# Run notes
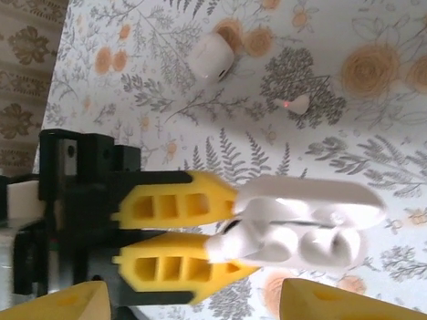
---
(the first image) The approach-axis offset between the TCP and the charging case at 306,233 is 52 mm.
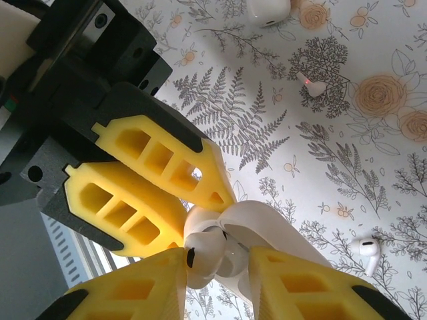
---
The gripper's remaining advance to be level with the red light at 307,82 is 189 mm.
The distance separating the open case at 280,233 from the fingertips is 24 mm.
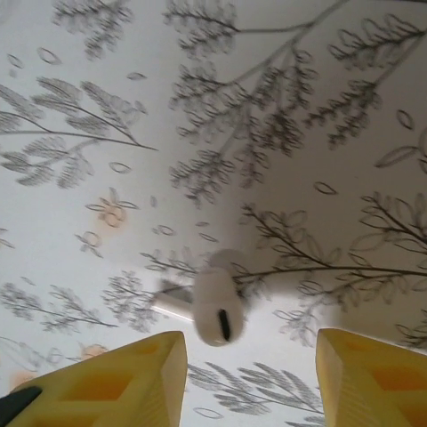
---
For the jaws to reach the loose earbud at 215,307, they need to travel 10 mm to the left, 5 mm up and 10 mm forward.
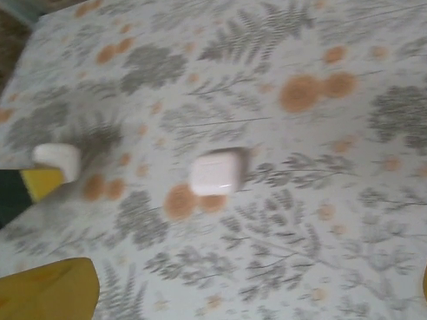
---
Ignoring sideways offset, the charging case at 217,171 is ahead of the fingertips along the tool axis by 226 mm.
